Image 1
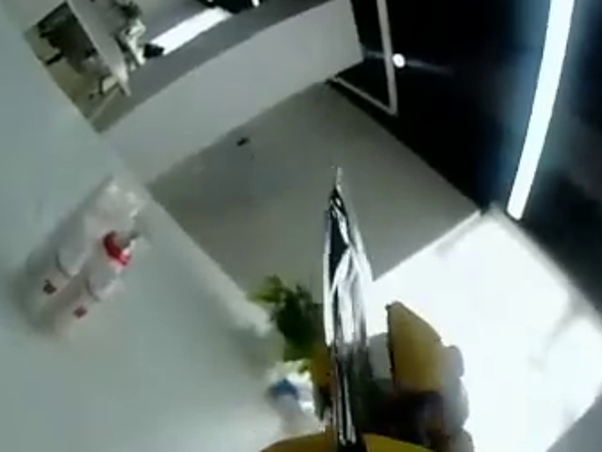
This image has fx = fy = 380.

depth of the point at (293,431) 98 centimeters.
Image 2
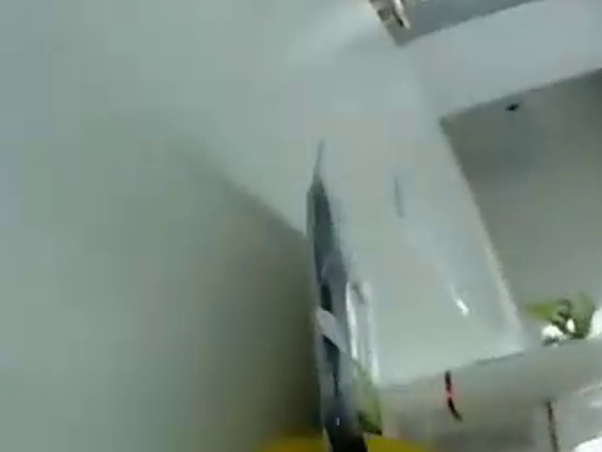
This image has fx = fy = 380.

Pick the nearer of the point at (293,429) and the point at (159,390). The point at (159,390).
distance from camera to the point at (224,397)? 11 centimeters.
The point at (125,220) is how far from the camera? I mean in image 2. 10 centimeters.
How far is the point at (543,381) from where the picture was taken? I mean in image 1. 200 centimeters.
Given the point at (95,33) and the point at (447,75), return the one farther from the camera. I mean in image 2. The point at (447,75).
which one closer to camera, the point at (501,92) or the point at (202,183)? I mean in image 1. The point at (501,92).
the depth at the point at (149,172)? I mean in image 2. 11 centimeters.
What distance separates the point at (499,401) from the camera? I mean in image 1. 202 centimeters.
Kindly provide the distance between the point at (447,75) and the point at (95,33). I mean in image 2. 261 centimeters.
